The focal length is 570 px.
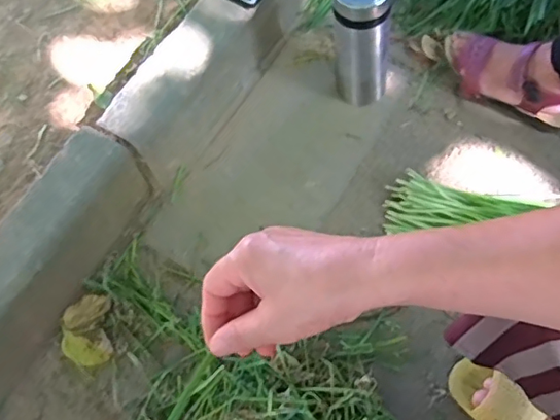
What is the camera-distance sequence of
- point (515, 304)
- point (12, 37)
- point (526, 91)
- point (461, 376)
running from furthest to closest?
point (12, 37)
point (526, 91)
point (461, 376)
point (515, 304)

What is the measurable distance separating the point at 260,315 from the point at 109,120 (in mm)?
557

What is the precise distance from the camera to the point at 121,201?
856mm

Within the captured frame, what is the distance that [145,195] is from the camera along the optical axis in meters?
0.90

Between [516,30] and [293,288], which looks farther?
[516,30]

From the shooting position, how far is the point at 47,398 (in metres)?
0.80

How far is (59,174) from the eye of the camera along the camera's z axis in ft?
2.59

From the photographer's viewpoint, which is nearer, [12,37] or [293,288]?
[293,288]

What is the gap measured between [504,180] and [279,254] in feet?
2.07

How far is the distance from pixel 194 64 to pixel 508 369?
1.952ft

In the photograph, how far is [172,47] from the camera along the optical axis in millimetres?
880

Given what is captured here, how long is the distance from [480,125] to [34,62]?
0.76 metres

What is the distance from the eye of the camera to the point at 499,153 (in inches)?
35.49

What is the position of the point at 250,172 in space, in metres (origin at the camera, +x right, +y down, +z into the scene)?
(-0.049, -0.063, 0.947)

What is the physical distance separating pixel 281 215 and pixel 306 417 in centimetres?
30.1

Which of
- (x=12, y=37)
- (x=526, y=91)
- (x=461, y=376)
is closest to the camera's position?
(x=461, y=376)

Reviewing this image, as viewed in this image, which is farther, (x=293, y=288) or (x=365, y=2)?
(x=365, y=2)

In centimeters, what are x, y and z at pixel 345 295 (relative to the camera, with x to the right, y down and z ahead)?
(3.8, 5.0, 33.8)

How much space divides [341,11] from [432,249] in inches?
21.87

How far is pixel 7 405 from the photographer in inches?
32.30

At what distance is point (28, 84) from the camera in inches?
37.19

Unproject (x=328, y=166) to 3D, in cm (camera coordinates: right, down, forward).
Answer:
(7.9, -7.1, 91.8)

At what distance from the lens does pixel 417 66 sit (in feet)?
3.20
